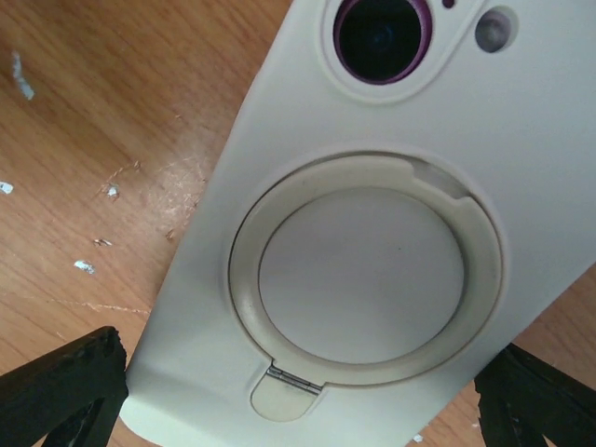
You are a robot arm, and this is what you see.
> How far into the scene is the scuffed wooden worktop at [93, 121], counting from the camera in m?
0.090 metres
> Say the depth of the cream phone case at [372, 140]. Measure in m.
0.066 metres
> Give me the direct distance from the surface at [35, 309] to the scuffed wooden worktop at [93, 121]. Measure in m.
0.068 metres
